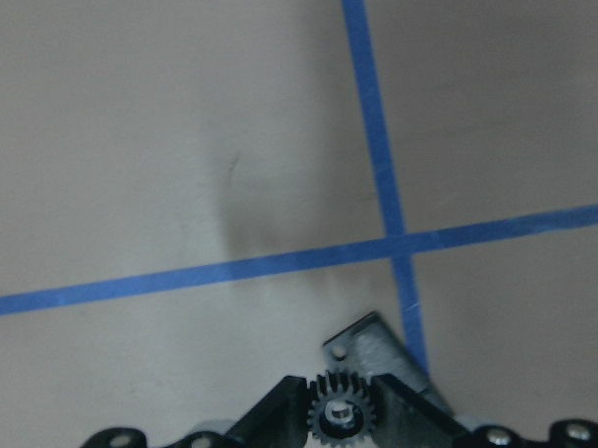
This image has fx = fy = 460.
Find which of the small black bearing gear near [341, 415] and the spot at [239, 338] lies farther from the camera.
the spot at [239, 338]
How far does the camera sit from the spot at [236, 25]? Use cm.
approximately 21.0 cm
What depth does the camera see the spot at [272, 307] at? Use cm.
approximately 23.1 cm
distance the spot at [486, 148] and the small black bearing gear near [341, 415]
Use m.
approximately 0.149 m
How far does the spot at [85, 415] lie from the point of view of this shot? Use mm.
approximately 243 mm
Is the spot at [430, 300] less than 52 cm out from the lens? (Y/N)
Y
